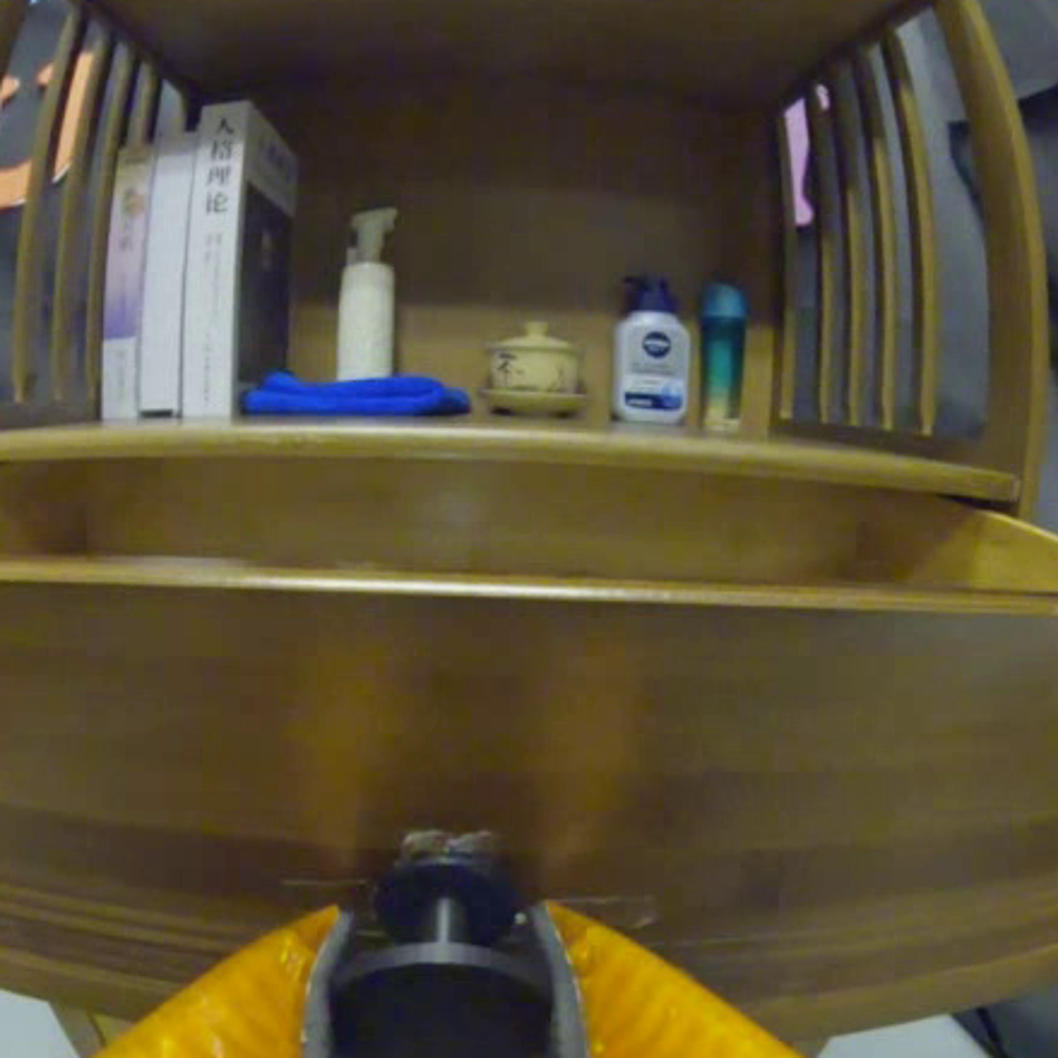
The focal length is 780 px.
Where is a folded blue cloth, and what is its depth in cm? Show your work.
Position in the image: (352, 393)
Opposite edges: (246, 394), (465, 394)
Span in the image = 465 - 246 = 219 px
Real span ≈ 15.0 cm
Distance from the camera = focal length · real span / span in the image = 780 · 15.0 / 219 = 53.4 cm
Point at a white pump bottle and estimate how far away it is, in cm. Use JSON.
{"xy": [366, 294], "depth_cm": 56.5}
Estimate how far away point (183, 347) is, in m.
0.471
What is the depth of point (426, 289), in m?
0.602
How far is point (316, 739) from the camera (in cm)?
13.3
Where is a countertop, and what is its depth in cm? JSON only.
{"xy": [470, 443], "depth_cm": 30.0}
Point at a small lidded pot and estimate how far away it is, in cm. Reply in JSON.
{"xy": [537, 369], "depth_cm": 54.8}
